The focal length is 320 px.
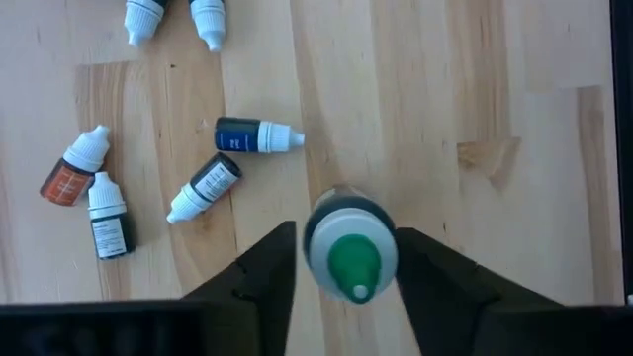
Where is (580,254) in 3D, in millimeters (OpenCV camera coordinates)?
(167, 47, 202)

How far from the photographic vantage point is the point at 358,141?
0.193 meters

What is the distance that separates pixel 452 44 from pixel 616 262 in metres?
0.175

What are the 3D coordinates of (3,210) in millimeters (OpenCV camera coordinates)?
(-187, 17, 188)

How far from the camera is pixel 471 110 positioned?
0.194 m

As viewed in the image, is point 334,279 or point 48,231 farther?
point 48,231

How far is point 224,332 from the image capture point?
41 millimetres

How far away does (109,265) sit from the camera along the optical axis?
0.631 feet

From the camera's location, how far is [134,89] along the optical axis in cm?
18.7

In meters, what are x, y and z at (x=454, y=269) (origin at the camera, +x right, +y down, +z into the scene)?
(0.031, 0.020, 0.073)

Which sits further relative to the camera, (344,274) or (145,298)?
(145,298)

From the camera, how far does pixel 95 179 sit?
0.177 metres

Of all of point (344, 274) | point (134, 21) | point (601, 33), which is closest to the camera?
point (344, 274)

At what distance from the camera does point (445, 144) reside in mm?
195

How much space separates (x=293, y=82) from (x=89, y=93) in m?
0.120

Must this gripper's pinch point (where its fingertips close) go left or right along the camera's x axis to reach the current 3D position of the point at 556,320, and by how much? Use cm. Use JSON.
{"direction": "right", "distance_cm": 2.3}

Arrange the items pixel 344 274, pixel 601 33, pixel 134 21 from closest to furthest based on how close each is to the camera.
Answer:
pixel 344 274, pixel 134 21, pixel 601 33

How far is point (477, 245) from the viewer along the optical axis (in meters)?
0.200

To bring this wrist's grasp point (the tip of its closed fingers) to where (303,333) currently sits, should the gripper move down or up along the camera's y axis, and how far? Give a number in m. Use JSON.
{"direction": "down", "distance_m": 0.076}

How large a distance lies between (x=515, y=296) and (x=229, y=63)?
180mm

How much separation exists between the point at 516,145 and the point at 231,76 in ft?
0.585

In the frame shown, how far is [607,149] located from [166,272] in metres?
0.284

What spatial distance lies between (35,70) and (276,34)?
142 mm

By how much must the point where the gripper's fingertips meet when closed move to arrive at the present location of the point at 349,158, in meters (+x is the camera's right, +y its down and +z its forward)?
(0.008, -0.033, 0.084)

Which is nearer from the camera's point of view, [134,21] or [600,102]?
[134,21]

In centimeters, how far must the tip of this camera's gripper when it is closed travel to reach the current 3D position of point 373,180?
9.1

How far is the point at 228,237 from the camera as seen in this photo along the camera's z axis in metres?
0.194
